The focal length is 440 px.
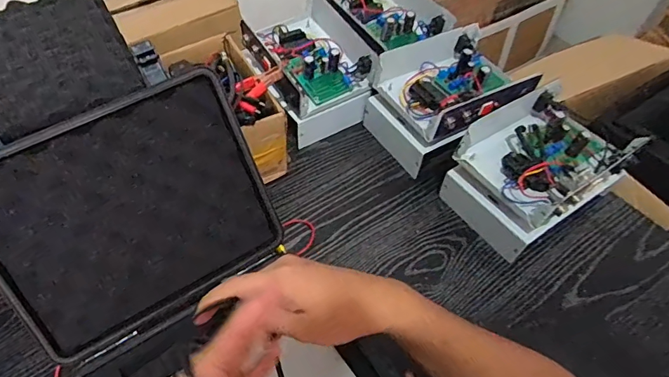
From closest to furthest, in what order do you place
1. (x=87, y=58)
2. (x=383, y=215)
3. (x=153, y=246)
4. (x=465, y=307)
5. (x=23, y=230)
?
(x=23, y=230) → (x=153, y=246) → (x=87, y=58) → (x=465, y=307) → (x=383, y=215)

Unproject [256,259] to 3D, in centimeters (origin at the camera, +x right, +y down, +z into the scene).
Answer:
(-9.3, 8.4, 50.9)

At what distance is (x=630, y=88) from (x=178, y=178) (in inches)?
39.04

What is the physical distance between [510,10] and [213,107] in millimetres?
1765

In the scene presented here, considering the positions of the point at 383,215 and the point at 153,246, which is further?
the point at 383,215

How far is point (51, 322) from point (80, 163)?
6.47 inches

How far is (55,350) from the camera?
413 mm

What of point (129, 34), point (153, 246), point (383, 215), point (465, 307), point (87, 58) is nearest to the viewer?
point (153, 246)

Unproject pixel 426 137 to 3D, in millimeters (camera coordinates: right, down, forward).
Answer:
(132, -73, 669)

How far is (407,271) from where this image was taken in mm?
631

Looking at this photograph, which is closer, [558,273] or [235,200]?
[235,200]

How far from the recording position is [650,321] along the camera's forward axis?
2.002 feet

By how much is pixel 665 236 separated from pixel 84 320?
0.78 metres

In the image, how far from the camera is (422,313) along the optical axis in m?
0.37

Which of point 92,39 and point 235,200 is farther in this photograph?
point 92,39

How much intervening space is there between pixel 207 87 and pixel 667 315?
639 millimetres

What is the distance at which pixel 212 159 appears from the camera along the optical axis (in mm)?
478

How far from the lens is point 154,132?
44.6 centimetres

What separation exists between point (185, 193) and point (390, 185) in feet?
1.12

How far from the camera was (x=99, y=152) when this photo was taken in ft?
1.38

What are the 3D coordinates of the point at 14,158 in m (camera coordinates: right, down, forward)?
(-0.296, -0.028, 0.383)

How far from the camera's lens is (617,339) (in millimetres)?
607

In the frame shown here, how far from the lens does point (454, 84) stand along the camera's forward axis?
73.4 cm
